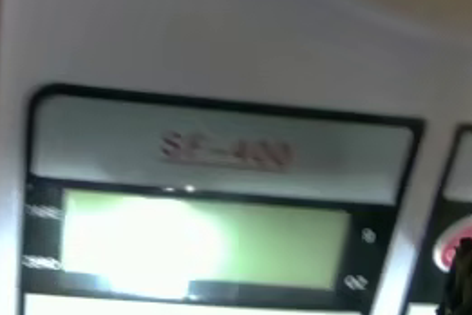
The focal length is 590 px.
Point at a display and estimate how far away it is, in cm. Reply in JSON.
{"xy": [151, 241], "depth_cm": 10.6}
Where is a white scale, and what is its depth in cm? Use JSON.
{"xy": [259, 134], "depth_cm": 10.0}
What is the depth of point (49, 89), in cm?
9.5
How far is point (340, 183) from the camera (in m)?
0.10
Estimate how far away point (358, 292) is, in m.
0.11
